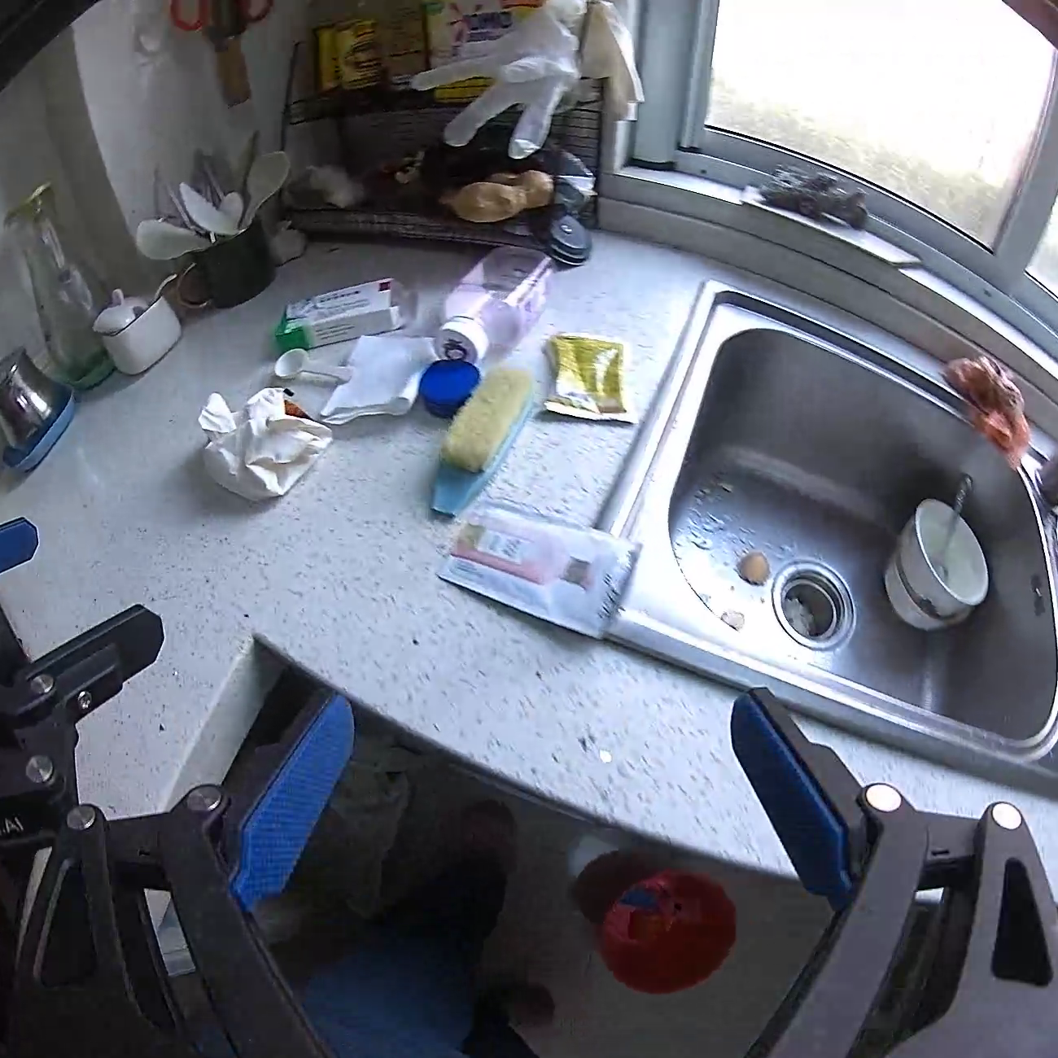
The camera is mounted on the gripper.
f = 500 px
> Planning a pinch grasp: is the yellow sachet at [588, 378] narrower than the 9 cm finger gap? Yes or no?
Yes.
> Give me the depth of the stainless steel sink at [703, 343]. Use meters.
0.397 m.
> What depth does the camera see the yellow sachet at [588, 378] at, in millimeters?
351 mm.
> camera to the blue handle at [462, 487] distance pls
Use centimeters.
29.3 cm.
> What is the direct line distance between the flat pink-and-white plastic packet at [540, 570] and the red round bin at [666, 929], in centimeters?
84.2 cm.
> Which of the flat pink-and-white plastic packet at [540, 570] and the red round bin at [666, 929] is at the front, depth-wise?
The flat pink-and-white plastic packet.
